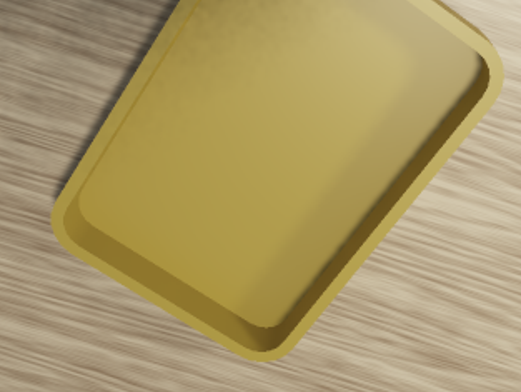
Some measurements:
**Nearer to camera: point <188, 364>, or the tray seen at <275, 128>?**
The tray seen at <275, 128>

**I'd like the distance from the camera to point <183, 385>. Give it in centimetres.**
Around 45.5 cm

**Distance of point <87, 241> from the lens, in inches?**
Around 16.0 in

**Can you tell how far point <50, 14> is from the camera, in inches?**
Around 15.0 in

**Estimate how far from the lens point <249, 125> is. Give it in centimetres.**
Around 38.9 cm

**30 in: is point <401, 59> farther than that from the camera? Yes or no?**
No

